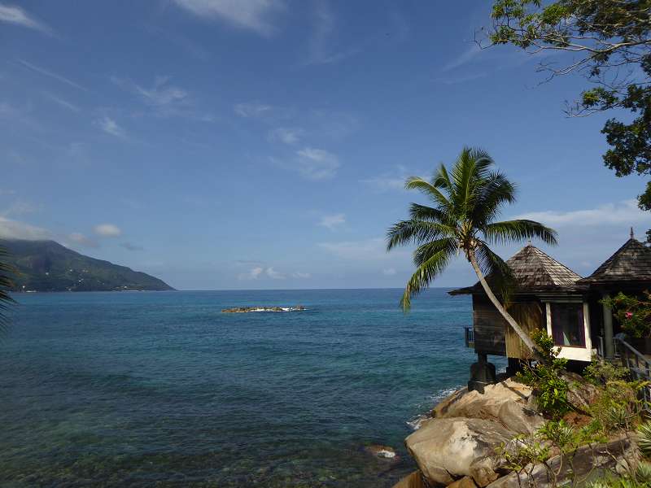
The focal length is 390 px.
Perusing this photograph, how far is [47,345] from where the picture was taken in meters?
45.2

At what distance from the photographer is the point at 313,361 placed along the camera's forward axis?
3575 centimetres

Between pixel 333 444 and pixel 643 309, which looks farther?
pixel 333 444

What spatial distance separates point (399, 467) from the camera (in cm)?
1497

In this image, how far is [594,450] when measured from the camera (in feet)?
29.2

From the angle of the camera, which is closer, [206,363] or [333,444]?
[333,444]

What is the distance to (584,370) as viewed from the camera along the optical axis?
1482 centimetres

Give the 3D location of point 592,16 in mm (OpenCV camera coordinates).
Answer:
(9439, -8055, 13922)

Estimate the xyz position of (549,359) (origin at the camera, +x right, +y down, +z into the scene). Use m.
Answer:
(8.24, 4.23, 14.45)

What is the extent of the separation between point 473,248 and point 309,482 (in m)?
11.2

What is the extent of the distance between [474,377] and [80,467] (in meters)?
17.7

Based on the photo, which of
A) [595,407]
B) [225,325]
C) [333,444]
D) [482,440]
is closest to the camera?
[595,407]

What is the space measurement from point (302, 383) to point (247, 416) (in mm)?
7248

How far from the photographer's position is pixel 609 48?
12.9 m

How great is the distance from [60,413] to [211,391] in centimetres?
818

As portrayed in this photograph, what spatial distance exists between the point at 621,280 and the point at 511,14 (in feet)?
33.6

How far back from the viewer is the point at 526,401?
46.8 ft

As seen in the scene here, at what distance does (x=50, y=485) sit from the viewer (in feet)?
45.5

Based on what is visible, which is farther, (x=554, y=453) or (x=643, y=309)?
(x=643, y=309)

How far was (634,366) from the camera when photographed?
13578mm

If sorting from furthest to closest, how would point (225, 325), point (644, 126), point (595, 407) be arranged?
1. point (225, 325)
2. point (644, 126)
3. point (595, 407)

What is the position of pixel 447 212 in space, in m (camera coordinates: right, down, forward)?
(5.36, -1.37, 17.22)

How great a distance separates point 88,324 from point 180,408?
5917 centimetres
